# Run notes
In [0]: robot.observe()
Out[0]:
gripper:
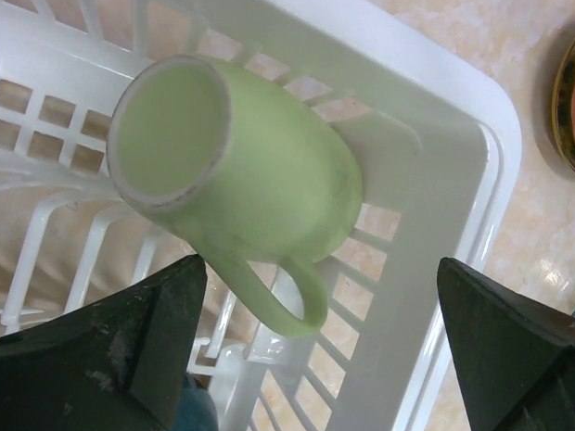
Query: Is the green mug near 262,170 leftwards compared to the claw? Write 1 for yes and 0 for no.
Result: 1
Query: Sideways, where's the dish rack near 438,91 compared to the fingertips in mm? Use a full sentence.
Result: The lateral move that lines the hand up with the dish rack near 438,91 is 41 mm to the right.
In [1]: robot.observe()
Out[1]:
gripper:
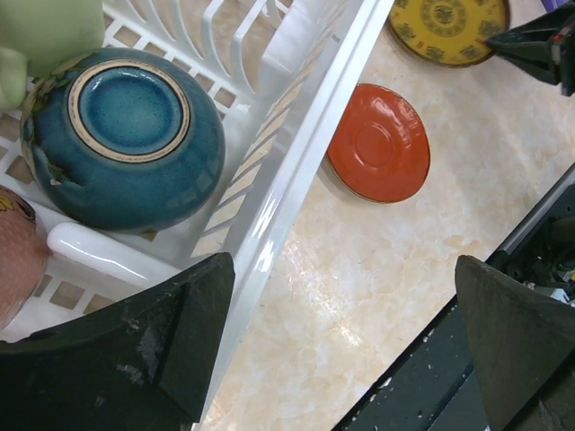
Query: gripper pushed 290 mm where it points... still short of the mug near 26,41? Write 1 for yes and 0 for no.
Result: 0
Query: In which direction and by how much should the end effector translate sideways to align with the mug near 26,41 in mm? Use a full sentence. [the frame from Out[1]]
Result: The side offset from the fingertips to the mug near 26,41 works out to 178 mm to the left.
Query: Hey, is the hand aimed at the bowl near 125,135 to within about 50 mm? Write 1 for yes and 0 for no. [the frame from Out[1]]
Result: 0
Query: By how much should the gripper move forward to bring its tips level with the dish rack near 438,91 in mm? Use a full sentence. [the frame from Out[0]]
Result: The approach-axis offset between the TCP and the dish rack near 438,91 is 40 mm.
